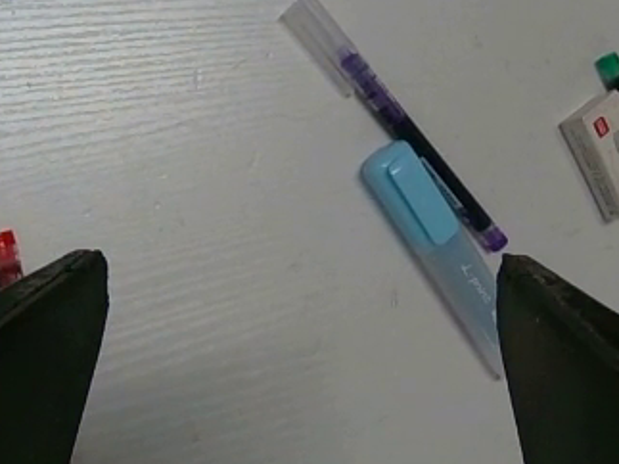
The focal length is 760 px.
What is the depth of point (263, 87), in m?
0.30
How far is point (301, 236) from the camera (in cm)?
30.3
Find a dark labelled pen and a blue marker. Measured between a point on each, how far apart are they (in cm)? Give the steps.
Dark labelled pen: pixel (307, 16), depth: about 30.9 cm
Blue marker: pixel (397, 177), depth: about 30.7 cm
Gap across the image: about 7.6 cm
Depth gap = 30.9 - 30.7 = 0.2 cm
Distance = sqrt(gap across the image^2 + depth gap^2) = sqrt(7.6^2 + 0.2^2) = 7.6 cm
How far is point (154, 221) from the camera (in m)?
0.28
